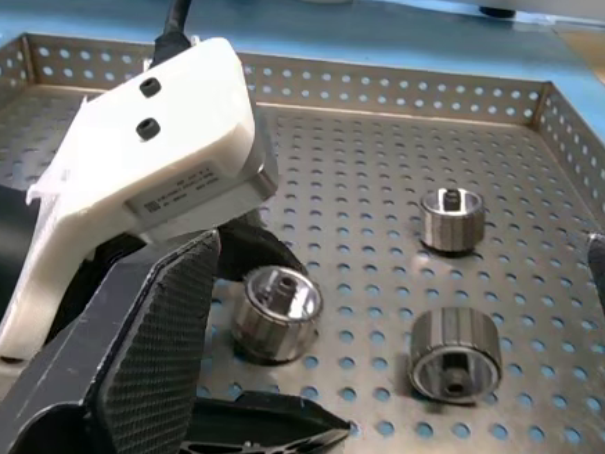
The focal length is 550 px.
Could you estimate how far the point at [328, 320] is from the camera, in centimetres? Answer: 23.5 centimetres.
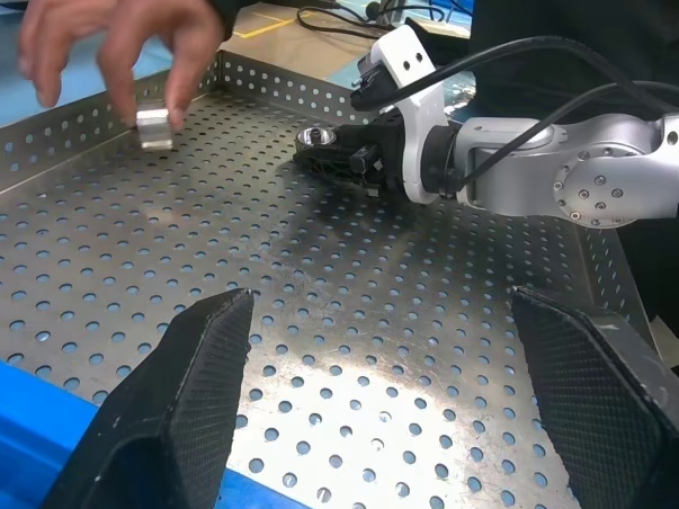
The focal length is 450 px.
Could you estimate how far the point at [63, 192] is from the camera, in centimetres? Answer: 28.7 centimetres.
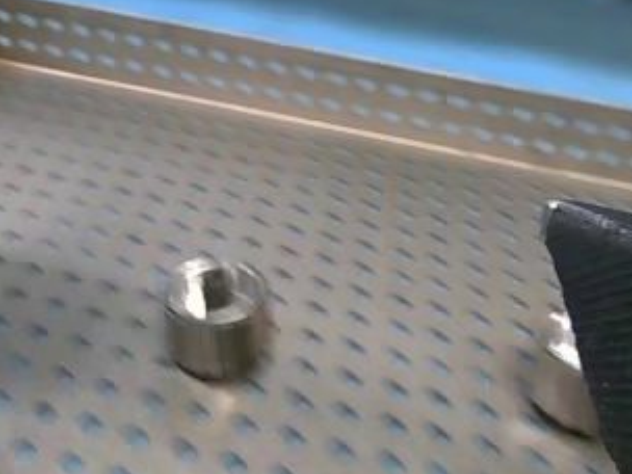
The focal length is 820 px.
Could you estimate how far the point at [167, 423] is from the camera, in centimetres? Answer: 24.5 centimetres.
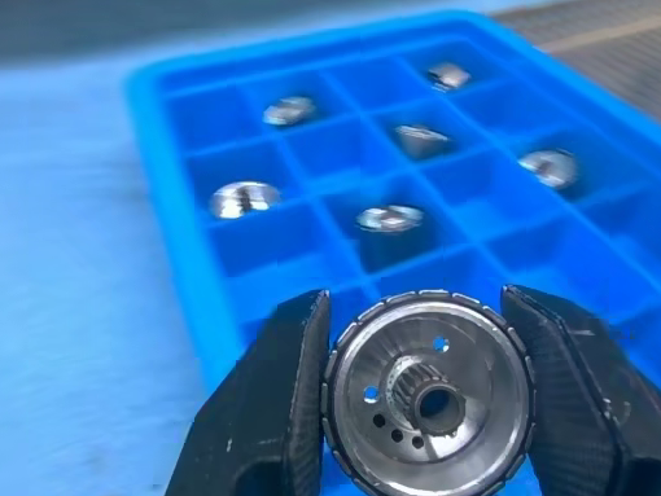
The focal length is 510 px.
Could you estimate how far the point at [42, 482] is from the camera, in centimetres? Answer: 17.8 centimetres.
